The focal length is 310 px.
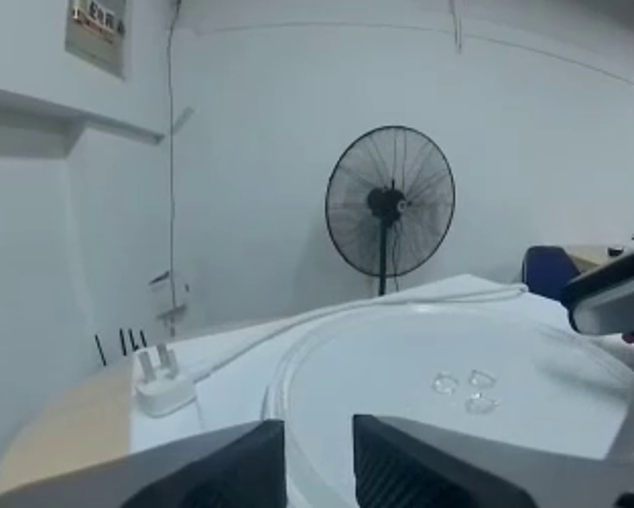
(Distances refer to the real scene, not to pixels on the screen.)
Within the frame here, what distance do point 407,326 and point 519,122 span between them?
2145mm

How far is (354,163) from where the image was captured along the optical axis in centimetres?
155.8

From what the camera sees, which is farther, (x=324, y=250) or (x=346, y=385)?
(x=324, y=250)

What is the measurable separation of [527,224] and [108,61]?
8.298 feet

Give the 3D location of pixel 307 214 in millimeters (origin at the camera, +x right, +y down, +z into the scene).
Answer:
(-52, -231, 1771)

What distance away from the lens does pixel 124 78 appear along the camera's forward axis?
1.145 metres

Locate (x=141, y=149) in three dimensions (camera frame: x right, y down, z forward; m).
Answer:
(-0.891, -0.539, 1.397)

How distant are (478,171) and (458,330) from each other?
1.883m

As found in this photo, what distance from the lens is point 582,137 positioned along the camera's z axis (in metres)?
1.746

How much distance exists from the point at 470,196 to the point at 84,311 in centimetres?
214.9

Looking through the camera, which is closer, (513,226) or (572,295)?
(572,295)

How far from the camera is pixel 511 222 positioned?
185.6 centimetres

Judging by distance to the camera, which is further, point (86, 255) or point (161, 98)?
point (161, 98)

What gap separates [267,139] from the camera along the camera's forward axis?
1.673m

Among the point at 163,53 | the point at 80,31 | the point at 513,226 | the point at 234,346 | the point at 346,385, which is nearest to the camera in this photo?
the point at 346,385

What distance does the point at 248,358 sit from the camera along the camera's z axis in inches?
9.17

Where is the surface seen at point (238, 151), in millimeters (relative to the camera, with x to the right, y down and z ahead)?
(-443, -588, 1675)

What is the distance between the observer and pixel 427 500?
65mm

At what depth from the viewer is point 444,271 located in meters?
1.901

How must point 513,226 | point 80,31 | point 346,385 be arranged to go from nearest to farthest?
point 346,385 < point 80,31 < point 513,226

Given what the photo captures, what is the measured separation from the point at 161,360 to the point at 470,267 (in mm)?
2050

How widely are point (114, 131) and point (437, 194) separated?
160.6 centimetres

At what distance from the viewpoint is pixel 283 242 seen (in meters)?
1.796
